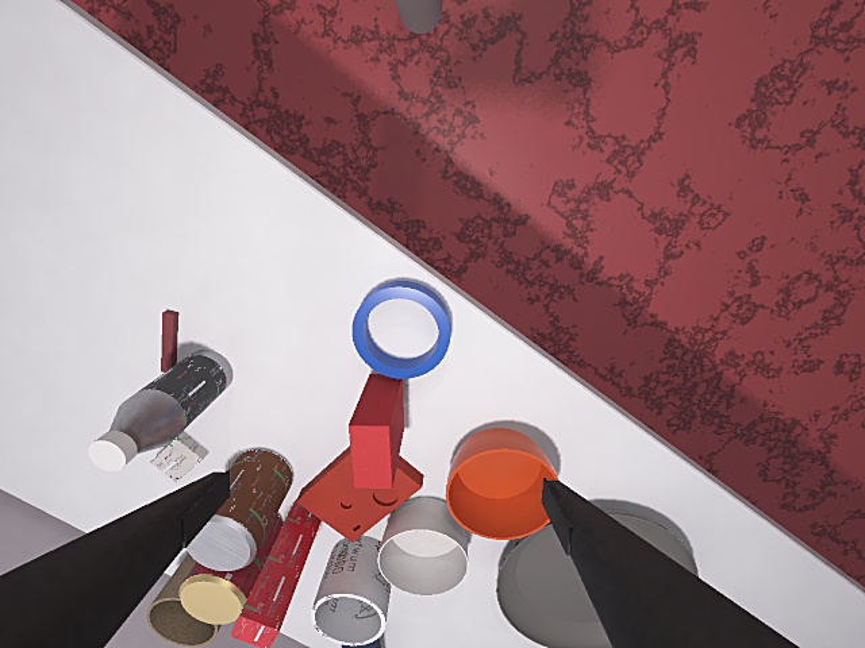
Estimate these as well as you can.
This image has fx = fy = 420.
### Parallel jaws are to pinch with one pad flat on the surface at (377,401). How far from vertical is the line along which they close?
90 degrees

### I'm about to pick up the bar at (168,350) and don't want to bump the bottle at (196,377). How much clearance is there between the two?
1.1 cm

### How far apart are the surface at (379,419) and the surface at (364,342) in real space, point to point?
8.4 cm

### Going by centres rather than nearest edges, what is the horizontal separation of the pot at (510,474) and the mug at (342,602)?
23.8 cm

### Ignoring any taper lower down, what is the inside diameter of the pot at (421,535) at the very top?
10.3 cm

